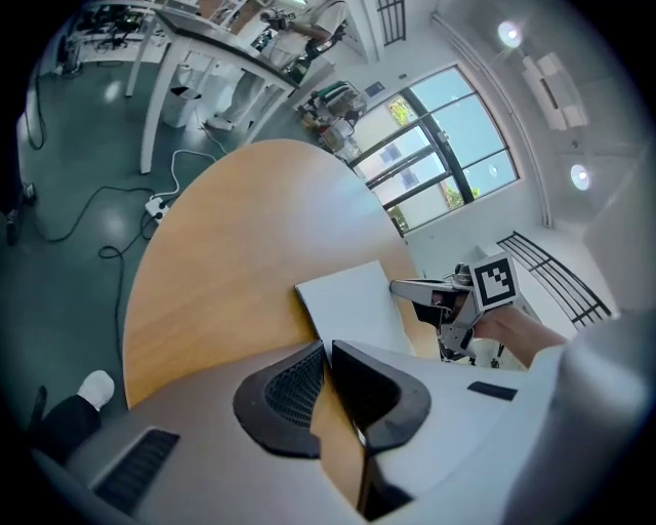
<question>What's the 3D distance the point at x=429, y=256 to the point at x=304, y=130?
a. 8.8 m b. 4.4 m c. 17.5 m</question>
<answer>b. 4.4 m</answer>
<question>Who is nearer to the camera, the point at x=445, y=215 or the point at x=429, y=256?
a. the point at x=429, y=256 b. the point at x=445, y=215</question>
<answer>b. the point at x=445, y=215</answer>
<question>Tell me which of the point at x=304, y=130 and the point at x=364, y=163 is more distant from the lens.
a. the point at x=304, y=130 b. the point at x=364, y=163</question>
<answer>b. the point at x=364, y=163</answer>
